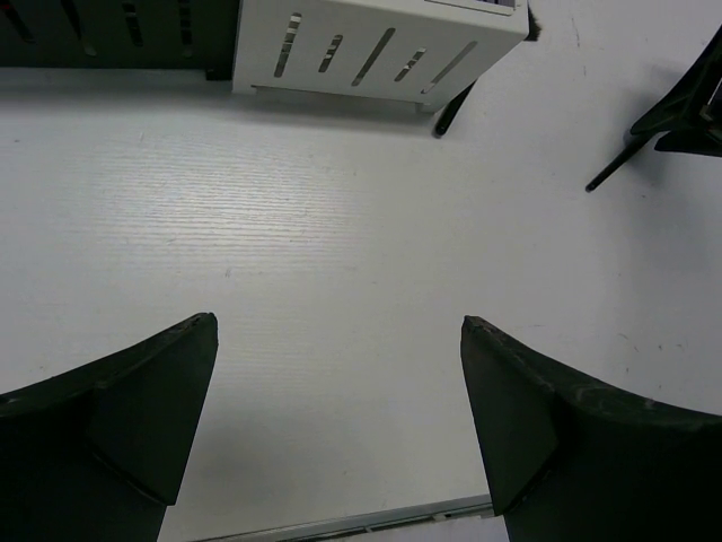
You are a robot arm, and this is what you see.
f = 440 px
Q1. Please report the distance between the lens and the point at (529, 273). I need it in mm. Tell me briefly.
A1. Its depth is about 442 mm.

Q2. Please report the distance between the lens and the point at (562, 491). I need it in mm. Tell me briefly.
A2. Its depth is about 77 mm.

Q3. Please report the distance between the lens and the point at (493, 129). I need it in mm. Tell me briefly.
A3. Its depth is about 439 mm.

Q4. Please report the distance between the lens and the point at (247, 315). I need it in mm. Tell me briefly.
A4. Its depth is about 354 mm.

Q5. Please report the distance between the lens and the point at (90, 313). I need it in mm. Tell me briefly.
A5. Its depth is about 319 mm.

